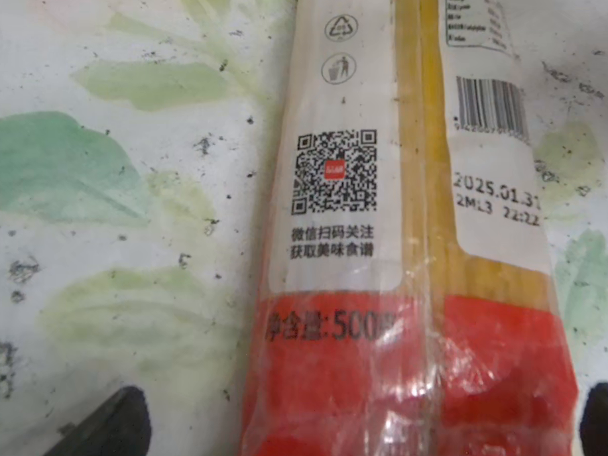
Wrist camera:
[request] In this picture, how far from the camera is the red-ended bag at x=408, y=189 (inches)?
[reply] approximately 4.7 inches
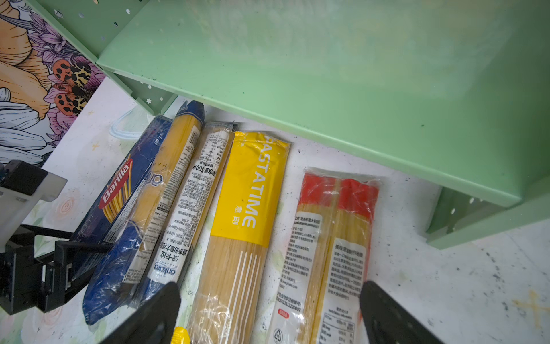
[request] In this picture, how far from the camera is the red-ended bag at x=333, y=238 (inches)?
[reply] approximately 7.7 inches
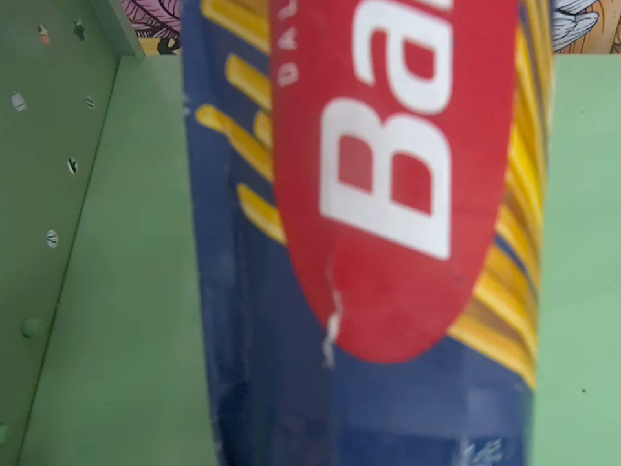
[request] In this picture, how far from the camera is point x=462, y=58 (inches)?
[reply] approximately 2.1 inches
